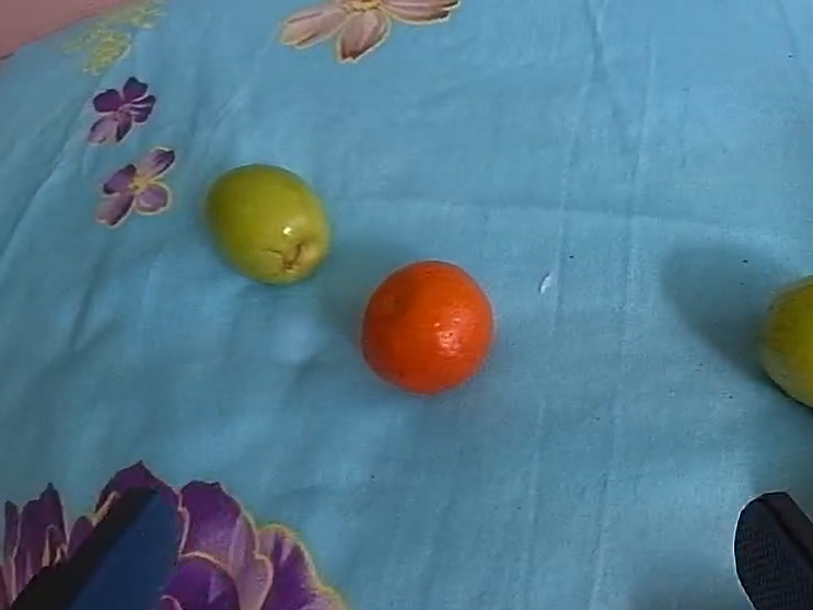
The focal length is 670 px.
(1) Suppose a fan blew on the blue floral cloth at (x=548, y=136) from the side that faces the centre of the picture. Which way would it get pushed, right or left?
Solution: Right.
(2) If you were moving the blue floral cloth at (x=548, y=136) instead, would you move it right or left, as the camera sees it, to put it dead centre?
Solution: Left.
